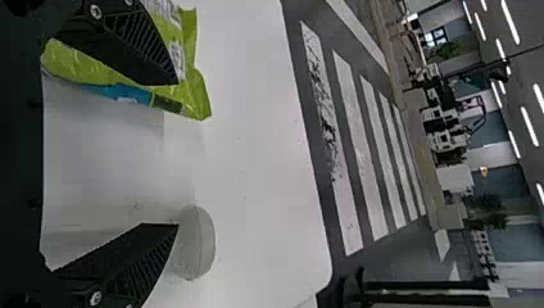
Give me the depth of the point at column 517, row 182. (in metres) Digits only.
11.01

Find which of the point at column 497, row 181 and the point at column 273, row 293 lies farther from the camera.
point at column 497, row 181

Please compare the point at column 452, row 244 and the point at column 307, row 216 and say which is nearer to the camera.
point at column 307, row 216

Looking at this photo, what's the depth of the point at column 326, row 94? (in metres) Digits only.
2.85

